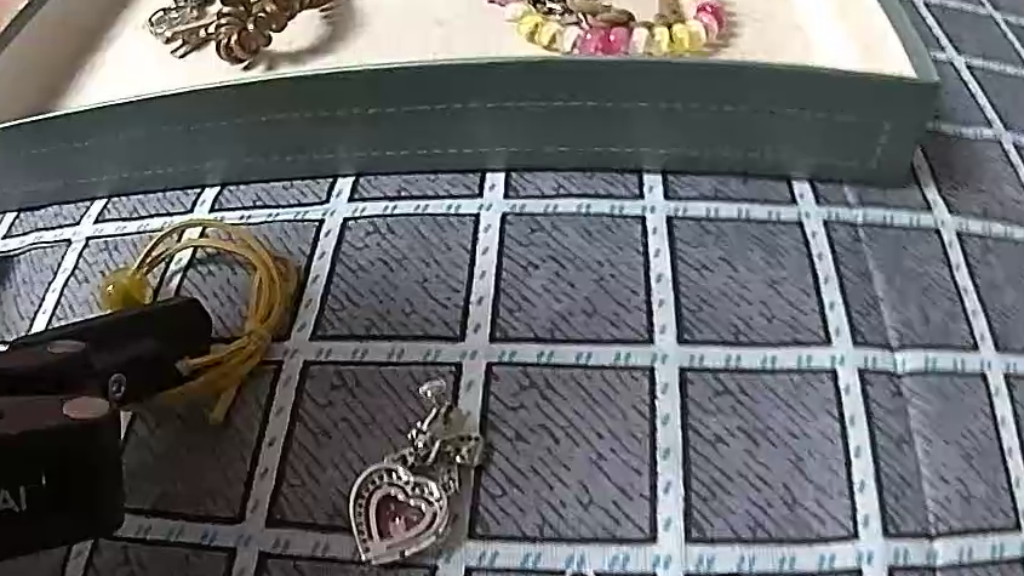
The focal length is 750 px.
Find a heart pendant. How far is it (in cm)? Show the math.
Position in the image: (399, 511)
Edge pixels: (351, 524), (446, 493)
Size in the image = sqrt((446 - 351)**2 + (524 - 493)**2) = 100 px
Real size ~ 1.8 cm
Depth = focal length * real size / size in the image = 750 * 1.8 / 100 = 13.5 cm
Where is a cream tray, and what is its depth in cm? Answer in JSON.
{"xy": [412, 73], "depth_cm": 15.6}
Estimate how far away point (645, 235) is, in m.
0.17
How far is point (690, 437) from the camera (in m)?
0.14
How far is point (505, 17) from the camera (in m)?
0.21
